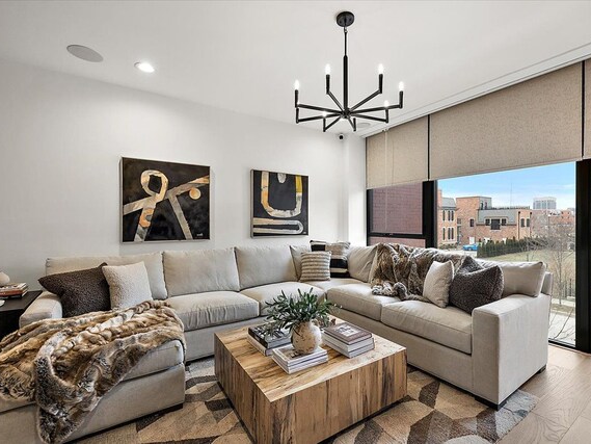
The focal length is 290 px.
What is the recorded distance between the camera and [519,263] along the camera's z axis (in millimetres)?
2403

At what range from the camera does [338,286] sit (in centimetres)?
335

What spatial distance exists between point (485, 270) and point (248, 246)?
2.59 metres

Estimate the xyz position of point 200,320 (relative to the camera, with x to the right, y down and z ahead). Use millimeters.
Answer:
(-832, 874, 2643)

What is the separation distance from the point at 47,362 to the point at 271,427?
1.22 m

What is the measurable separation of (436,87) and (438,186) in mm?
1358

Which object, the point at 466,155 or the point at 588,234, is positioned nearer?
the point at 588,234

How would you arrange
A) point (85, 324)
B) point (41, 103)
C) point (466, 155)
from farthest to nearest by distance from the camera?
point (466, 155), point (41, 103), point (85, 324)

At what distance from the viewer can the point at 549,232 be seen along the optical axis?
2857mm

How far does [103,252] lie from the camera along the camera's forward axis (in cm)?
317

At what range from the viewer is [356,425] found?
1789mm

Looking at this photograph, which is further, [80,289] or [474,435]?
[80,289]

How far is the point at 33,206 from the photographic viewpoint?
2865 millimetres

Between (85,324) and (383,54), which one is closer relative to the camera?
(85,324)

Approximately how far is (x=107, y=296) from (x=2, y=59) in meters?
2.34

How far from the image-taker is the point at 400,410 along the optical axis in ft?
6.28

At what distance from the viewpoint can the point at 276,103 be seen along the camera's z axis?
3.60 m

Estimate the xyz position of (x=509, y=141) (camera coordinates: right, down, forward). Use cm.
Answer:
(226, -84, 301)

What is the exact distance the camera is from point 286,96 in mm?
3386

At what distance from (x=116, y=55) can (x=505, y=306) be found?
3.69 metres

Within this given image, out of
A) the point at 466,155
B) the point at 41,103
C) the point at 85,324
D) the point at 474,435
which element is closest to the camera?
the point at 474,435

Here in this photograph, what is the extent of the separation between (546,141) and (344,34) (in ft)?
7.21

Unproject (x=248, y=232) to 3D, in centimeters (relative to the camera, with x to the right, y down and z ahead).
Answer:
(-62, 14, 400)
